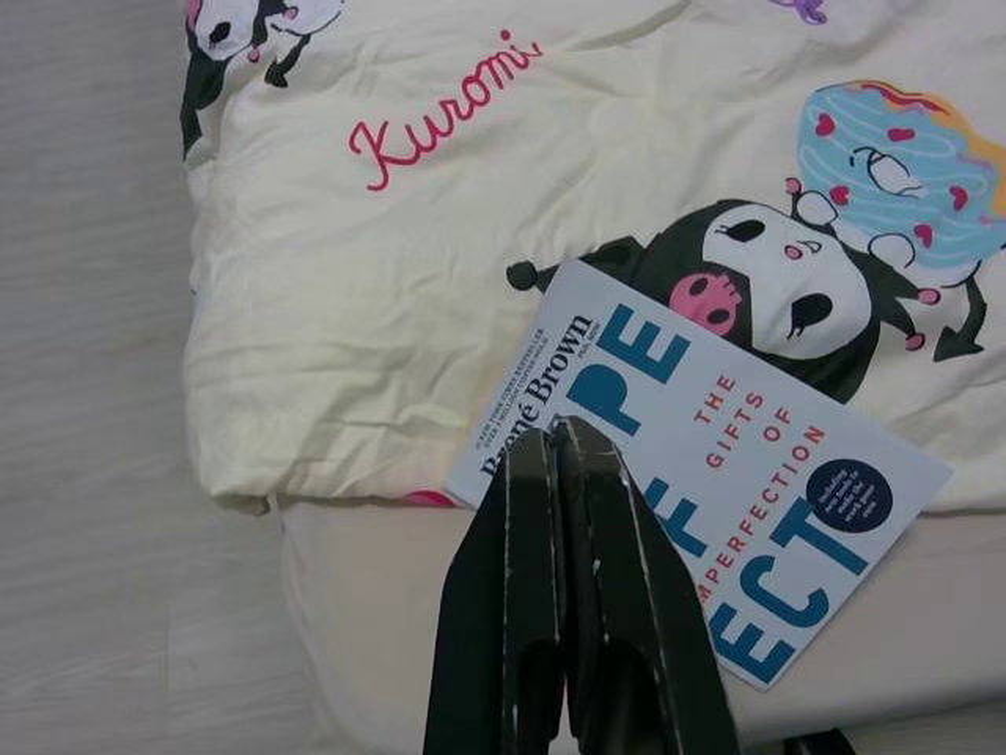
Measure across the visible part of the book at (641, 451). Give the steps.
Real size ≈ 19.0 cm
Edge pixels: (509, 373), (862, 582)
Size in pixels = √((862 − 509)² + (582 − 373)²) = 410 px
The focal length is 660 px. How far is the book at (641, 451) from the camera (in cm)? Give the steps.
Depth = focal length × real size / size in pixels = 660 × 19.0 / 410 = 30.6 cm
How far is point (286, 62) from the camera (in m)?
0.42
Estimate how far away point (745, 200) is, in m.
0.37
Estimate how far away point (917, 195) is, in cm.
36.8
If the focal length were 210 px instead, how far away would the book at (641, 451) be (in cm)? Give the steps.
Depth = focal length × real size / size in pixels = 210 × 19.0 / 410 = 9.7 cm
